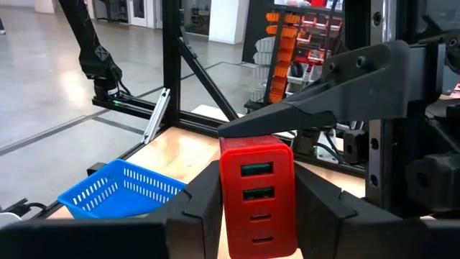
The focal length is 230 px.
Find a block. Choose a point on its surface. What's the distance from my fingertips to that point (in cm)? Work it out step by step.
Where the fingertips would meet: at (253, 169), depth ≈ 10.9 cm
Block: at (257, 195), depth ≈ 8.9 cm
Ahead = object depth − fingertip depth = 8.9 − 10.9 = -2.0 cm
Right of the fingertips ≈ 0.0 cm
Down from the fingertips ≈ 0.6 cm
Total distance = √(ahead² + right² + down²) = √((-2.0)² + 0.0² + 0.6²) = 2.1 cm
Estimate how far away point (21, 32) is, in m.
4.221
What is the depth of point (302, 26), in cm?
200.1
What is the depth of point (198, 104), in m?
2.825
